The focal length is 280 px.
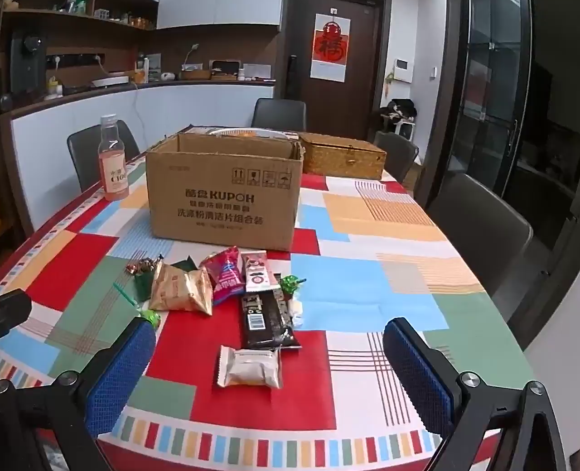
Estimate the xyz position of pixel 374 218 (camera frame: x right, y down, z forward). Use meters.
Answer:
(0.185, -0.036, 0.596)

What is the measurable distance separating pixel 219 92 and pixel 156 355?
217.9 centimetres

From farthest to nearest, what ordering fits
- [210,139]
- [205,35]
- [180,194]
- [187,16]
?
[205,35] → [187,16] → [210,139] → [180,194]

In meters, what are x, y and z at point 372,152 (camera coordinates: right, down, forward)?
(0.252, -0.248, 0.793)

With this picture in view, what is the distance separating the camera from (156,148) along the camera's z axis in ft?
1.282

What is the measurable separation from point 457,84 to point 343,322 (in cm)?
210.0

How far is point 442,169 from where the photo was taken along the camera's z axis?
6.352 feet

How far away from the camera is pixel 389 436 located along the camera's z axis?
203mm

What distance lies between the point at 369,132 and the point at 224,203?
2464 mm

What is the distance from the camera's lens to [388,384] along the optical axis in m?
0.257

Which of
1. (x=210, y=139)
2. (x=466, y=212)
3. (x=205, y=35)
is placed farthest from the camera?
(x=205, y=35)

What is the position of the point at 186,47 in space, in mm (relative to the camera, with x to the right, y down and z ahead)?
(-886, -1692, 1959)

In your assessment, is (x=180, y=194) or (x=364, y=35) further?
(x=364, y=35)

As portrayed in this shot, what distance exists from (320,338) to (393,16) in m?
2.804

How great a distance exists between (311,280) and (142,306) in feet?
0.764

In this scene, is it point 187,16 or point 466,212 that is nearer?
point 466,212

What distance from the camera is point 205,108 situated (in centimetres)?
203.6

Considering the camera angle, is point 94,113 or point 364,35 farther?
point 364,35

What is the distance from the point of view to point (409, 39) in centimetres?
195.9

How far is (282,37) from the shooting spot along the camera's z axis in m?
1.984

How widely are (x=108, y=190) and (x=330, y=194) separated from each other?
20.86 inches

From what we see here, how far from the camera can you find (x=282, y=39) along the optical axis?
1.999 m

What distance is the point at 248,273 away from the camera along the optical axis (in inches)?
13.80
